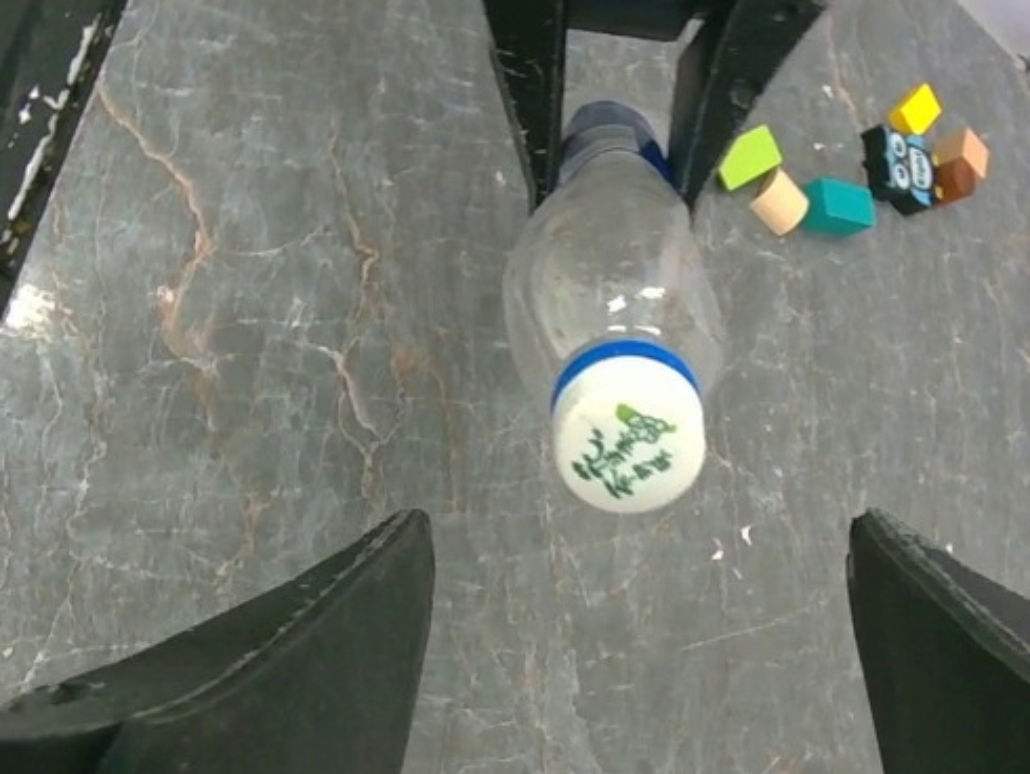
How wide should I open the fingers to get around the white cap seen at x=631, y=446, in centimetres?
2.9
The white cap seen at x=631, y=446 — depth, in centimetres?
17.4
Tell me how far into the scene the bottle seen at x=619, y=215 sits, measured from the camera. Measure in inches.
9.1
